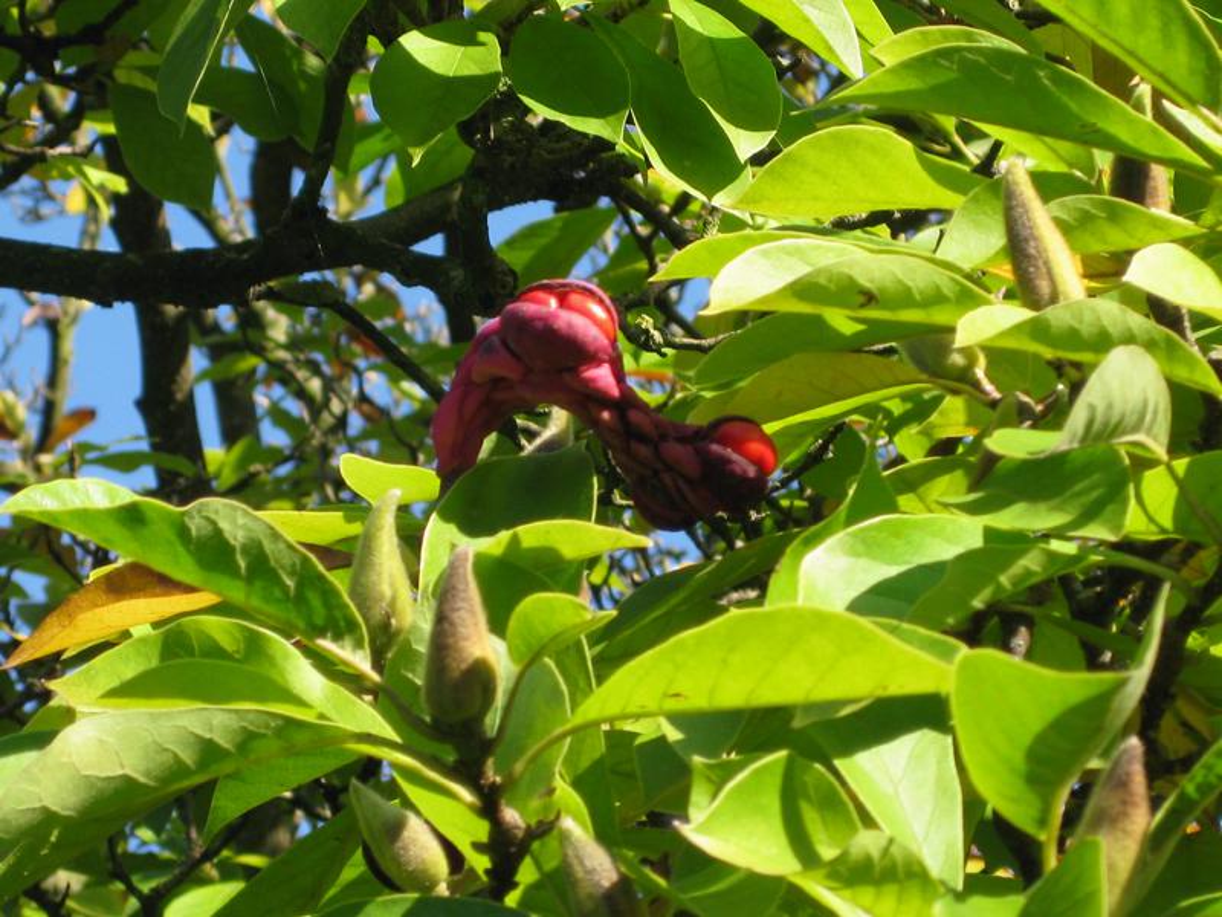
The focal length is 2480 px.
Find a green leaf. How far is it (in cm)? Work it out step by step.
Pixel: (762, 668)
Endpoints: (573, 714), (940, 662)
Span in the image = √((940 − 573)² + (714 − 662)²) = 371 px
Physical span ≈ 8.5 cm
Distance from the camera = focal length × physical span / span in the image = 2480 × 8.5 / 371 = 56.8 cm
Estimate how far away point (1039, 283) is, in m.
0.66
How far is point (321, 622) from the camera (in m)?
0.65
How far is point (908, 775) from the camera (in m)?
0.61
